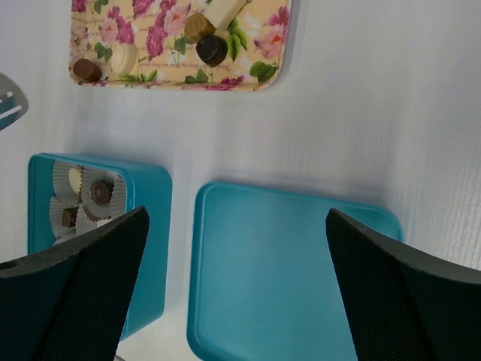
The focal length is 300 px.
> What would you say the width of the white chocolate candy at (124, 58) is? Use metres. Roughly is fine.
0.03 m
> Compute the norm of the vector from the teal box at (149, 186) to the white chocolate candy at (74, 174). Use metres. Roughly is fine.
0.15 m
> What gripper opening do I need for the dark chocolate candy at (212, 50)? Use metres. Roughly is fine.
0.03 m
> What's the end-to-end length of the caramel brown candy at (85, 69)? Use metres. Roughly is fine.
0.04 m
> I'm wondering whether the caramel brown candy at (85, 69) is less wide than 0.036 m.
yes
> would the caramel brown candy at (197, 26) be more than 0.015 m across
yes
